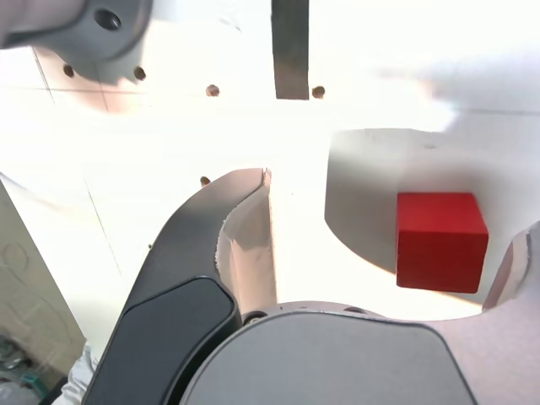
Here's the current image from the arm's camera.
| the red cube at pixel (440, 241) depth from viewpoint | 16.4 centimeters |
| farther object (the point at (82, 227) | the thin dark strip at pixel (289, 50)) | the point at (82, 227) |
| the point at (456, 121) distance from viewpoint | 16.8 centimeters |
